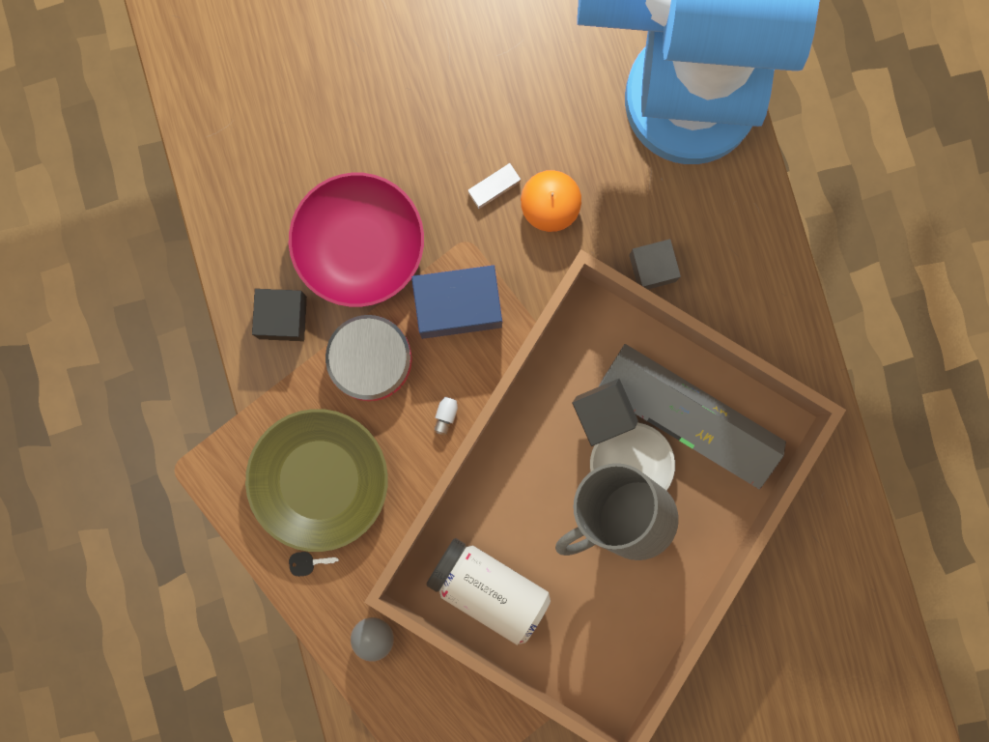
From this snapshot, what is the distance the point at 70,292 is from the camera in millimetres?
2484

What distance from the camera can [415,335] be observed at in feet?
5.027

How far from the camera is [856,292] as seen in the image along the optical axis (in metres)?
2.483

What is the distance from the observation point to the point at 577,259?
1.463 meters

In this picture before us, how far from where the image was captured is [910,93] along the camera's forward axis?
2510 millimetres

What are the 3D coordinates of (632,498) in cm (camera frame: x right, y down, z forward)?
(13.6, 12.6, 148.5)

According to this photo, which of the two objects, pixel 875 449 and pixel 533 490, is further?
pixel 875 449

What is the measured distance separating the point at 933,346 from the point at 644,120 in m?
1.138

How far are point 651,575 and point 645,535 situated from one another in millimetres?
150

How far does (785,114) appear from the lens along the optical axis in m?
2.507

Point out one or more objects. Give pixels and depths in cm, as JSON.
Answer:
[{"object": "bowl", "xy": [355, 240], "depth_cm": 153.7}, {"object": "plate", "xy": [316, 480], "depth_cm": 151.6}]

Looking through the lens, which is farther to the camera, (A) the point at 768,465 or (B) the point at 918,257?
(B) the point at 918,257

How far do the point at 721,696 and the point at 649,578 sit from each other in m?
0.138

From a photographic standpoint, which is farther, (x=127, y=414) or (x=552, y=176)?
(x=127, y=414)

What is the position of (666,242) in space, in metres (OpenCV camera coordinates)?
(0.172, -0.129, 1.501)

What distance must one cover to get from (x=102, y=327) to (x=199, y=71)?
1013mm

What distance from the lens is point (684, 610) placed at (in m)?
1.507

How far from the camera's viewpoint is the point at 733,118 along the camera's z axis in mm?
1418
